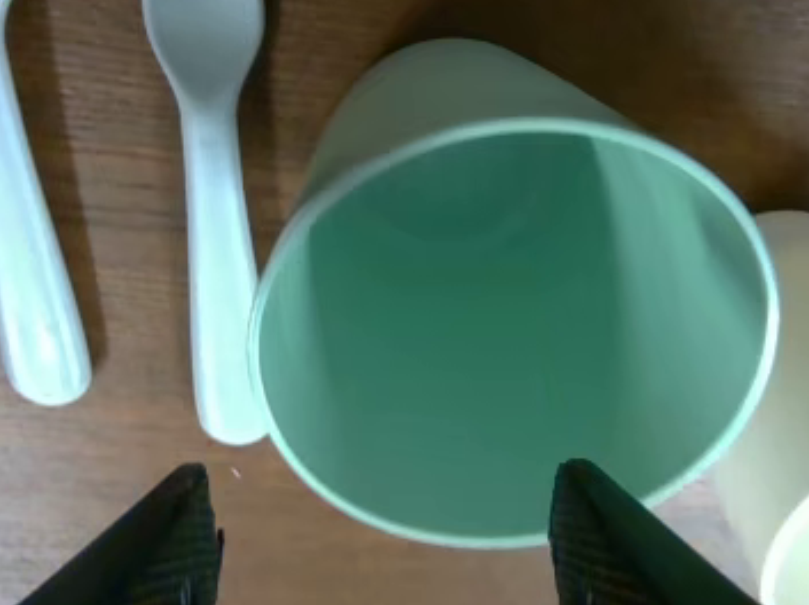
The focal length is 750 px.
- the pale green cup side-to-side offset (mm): right 27
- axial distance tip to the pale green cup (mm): 68
